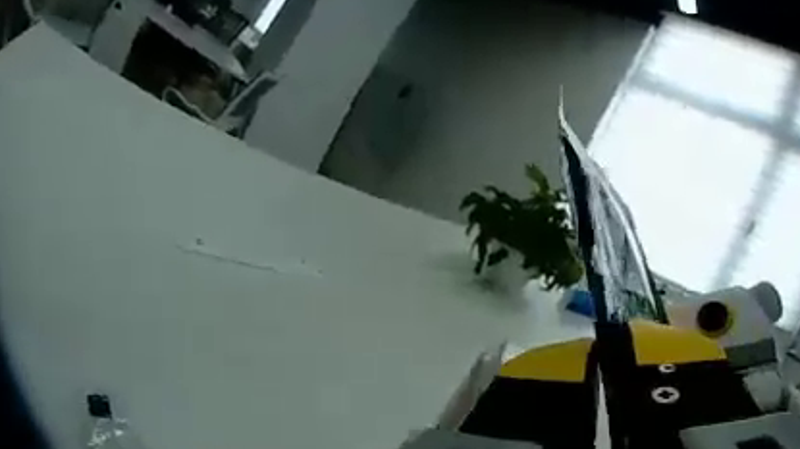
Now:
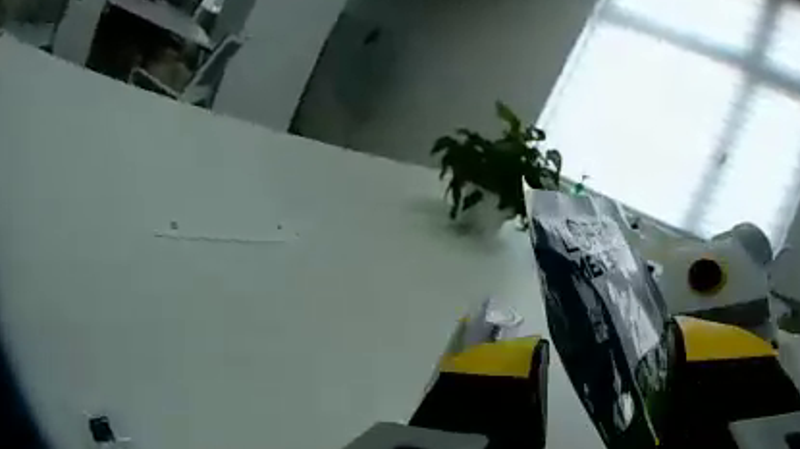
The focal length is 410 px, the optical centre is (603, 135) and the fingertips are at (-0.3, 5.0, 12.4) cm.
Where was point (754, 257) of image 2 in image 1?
[764, 308]
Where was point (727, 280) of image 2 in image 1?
[733, 322]
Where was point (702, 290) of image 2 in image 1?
[709, 331]
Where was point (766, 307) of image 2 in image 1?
[771, 352]
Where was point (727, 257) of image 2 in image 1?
[735, 301]
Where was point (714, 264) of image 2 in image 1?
[720, 306]
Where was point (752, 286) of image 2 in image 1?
[758, 329]
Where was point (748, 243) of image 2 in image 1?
[760, 296]
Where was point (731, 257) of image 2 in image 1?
[739, 302]
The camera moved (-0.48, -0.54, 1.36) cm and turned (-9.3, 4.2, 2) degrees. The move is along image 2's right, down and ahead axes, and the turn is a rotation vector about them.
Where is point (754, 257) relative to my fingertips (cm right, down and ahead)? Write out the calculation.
In image 1: (764, 308)
Lens distortion: too large to triangulate
Depth by eye: about 25.2 cm
Right of the camera: about 10.1 cm
Down from the camera: about 8.1 cm
From the fingertips = (right, down, depth) - fingertips = (10.1, 8.1, 25.2) - (-0.3, 5.0, 12.4) = (10.4, 3.1, 12.8) cm
If I closed now, would that point be between the fingertips? no
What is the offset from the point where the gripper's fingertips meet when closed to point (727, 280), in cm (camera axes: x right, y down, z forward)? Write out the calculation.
In image 1: (733, 322)
Lens distortion: too large to triangulate
Depth by eye: about 24.6 cm
Right of the camera: about 8.0 cm
Down from the camera: about 9.4 cm
From the fingertips = (right, down, depth) - fingertips = (8.0, 9.4, 24.6) - (-0.3, 5.0, 12.4) = (8.3, 4.4, 12.2) cm
If I closed now, would that point be between the fingertips? no
